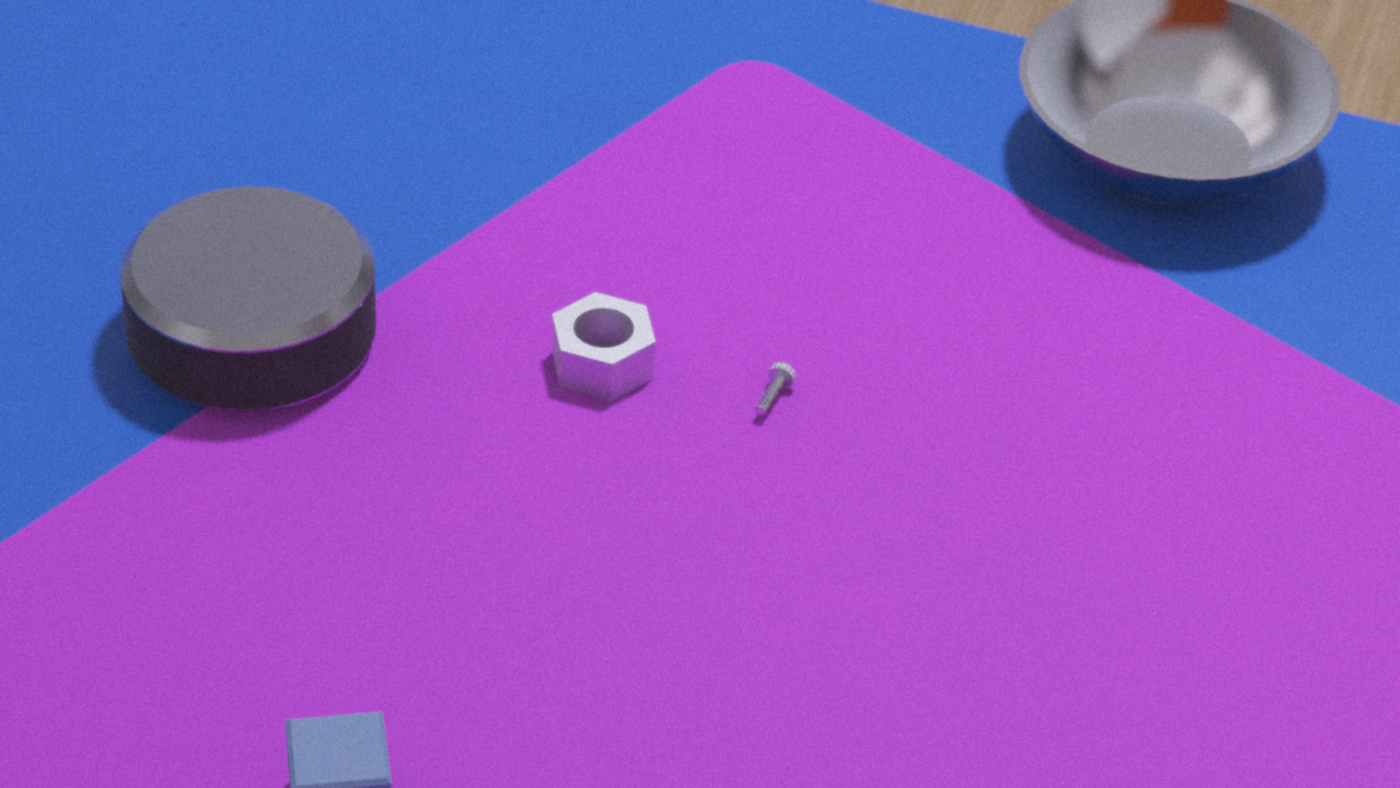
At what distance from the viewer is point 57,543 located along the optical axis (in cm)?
111.0

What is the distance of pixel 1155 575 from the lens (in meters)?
1.118

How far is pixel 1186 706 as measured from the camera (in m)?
1.076

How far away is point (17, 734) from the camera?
1.048m

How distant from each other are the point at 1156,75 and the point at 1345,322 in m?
0.141

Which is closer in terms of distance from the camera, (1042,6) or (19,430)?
(19,430)

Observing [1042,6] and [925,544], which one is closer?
[925,544]

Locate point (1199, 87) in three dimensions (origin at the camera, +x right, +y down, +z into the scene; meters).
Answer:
(0.188, -0.115, 1.303)

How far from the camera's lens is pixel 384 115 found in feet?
4.208

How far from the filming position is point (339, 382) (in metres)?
1.164

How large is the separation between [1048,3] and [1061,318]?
1.446 metres

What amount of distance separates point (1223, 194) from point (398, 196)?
295 mm

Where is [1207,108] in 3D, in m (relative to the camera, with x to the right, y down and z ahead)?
(0.190, -0.107, 1.299)

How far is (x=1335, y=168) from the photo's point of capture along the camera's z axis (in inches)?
50.46

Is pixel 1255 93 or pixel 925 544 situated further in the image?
pixel 1255 93

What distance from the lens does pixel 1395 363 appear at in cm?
120.1

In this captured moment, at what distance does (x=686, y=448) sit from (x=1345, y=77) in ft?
4.977
